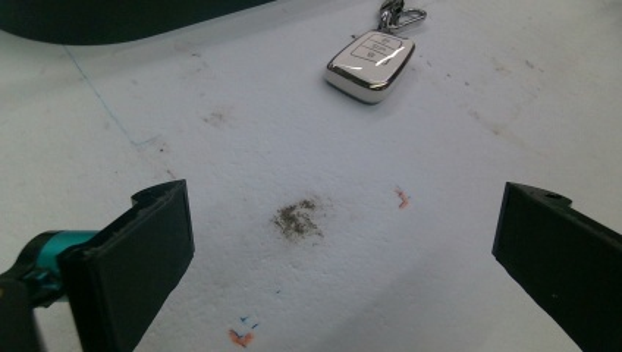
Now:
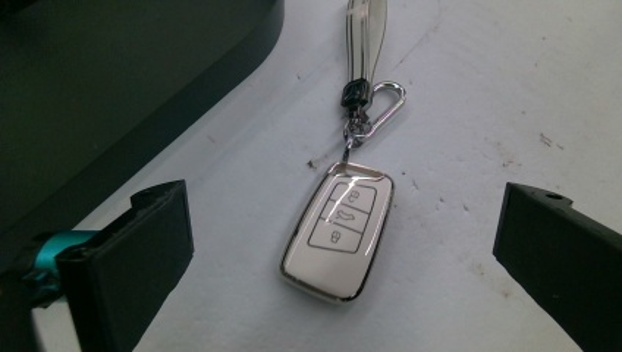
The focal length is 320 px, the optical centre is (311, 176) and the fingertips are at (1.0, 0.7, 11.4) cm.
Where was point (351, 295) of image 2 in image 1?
[379, 84]
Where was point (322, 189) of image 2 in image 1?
[362, 38]
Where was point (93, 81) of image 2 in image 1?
out of view
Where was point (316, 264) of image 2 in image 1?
[355, 64]
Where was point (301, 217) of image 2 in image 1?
[346, 46]
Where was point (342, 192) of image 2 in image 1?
[378, 38]
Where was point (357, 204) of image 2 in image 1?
[388, 44]
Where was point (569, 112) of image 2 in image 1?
[548, 55]
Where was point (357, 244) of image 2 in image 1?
[386, 60]
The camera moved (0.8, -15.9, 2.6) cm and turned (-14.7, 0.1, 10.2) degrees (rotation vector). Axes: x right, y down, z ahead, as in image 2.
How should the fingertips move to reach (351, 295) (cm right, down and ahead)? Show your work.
In image 1: (379, 84)
Lens distortion: small
Without the rotation = (379, 84) rotated by (14.7, -0.1, -10.2) degrees = (359, -26)
Disparity in y = -26 - 295 = -321 px
Pixels from centre = -26 - 176 = -202 px
Depth = (focal length * move down - pixels from centre * move ahead) / disparity = (320 * (-15.9) - (-202) * 2.6) / (-321) = (-5088 - (-525.2)) / (-321) = -4562.8 / (-321) = 14.2 cm
Right of the camera = (x - centre x) * depth / focal length = (351 - 311) * 14.2 / 320 = 1.8 cm
Down from the camera = (y - centre y) * depth / focal length = (295 - 176) * 14.2 / 320 = 5.3 cm
From the fingertips = (right, down, depth) - fingertips = (1.8, 5.3, 14.2) - (1.0, 0.7, 11.4) = (0.8, 4.6, 2.8) cm
Would closing now pinch that exact spot? no
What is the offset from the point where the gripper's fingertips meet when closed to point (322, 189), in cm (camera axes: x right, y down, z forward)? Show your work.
In image 1: (362, 38)
Lens distortion: small
Without the rotation = (362, 38) rotated by (14.7, -0.1, -10.2) degrees = (332, -82)
Disparity in y = -82 - 189 = -271 px
Pixels from centre = -82 - 176 = -258 px
Depth = (focal length * move down - pixels from centre * move ahead) / disparity = (320 * (-15.9) - (-258) * 2.6) / (-271) = (-5088 - (-670.8)) / (-271) = -4417.2 / (-271) = 16.3 cm
Right of the camera = (x - centre x) * depth / focal length = (322 - 311) * 16.3 / 320 = 0.6 cm
Down from the camera = (y - centre y) * depth / focal length = (189 - 176) * 16.3 / 320 = 0.7 cm
From the fingertips = (right, down, depth) - fingertips = (0.6, 0.7, 16.3) - (1.0, 0.7, 11.4) = (-0.4, 0.0, 4.9) cm
Would closing now pinch that exact spot? no
